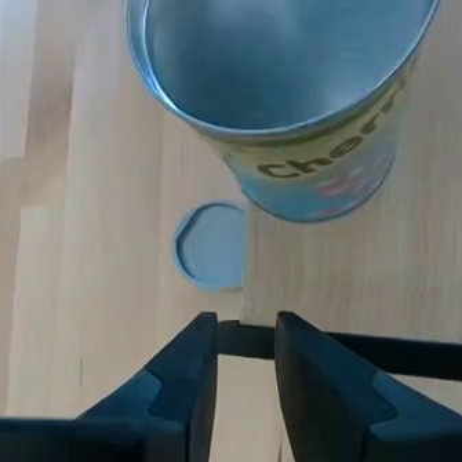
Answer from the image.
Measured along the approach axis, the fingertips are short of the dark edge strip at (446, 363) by 21 mm.
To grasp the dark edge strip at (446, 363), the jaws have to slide right.
